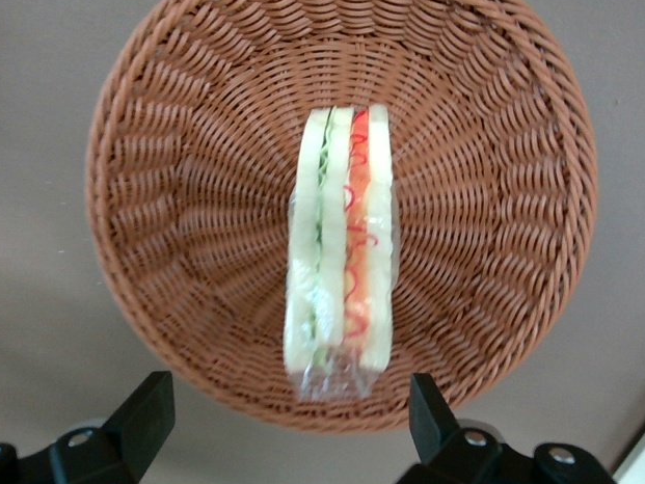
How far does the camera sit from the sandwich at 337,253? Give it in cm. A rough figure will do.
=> Looks like 19 centimetres.
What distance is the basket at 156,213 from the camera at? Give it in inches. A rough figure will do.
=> Its depth is about 11 inches.
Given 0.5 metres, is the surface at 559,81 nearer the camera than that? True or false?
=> True
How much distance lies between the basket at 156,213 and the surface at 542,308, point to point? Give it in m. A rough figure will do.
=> 0.25 metres
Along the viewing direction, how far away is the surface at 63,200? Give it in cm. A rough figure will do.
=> About 30 centimetres.
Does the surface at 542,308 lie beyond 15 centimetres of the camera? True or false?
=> True
